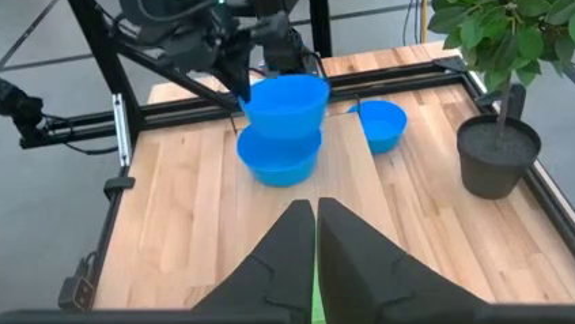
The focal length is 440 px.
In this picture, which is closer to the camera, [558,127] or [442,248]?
[442,248]

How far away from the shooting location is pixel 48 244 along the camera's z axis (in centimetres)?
185.8

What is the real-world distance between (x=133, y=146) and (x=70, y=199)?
130.2cm

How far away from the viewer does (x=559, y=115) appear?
2.04 m

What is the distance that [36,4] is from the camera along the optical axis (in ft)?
12.65

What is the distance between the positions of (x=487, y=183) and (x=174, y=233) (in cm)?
52.1

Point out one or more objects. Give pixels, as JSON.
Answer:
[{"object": "blue bowl", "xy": [287, 105]}]

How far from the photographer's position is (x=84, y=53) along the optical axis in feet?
9.89

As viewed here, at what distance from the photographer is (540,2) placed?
1.441 feet

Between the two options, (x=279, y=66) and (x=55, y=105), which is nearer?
(x=279, y=66)

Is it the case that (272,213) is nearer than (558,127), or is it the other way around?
(272,213)

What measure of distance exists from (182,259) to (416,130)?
0.50 m

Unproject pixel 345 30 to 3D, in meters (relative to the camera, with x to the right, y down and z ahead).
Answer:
(0.365, -0.824, 2.748)

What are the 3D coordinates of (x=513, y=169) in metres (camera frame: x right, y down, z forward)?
(0.334, 0.010, 0.664)

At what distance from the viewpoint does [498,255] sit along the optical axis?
2.175 ft

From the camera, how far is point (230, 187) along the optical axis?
0.83m

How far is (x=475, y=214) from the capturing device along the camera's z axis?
0.72 meters

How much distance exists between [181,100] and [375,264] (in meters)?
0.99
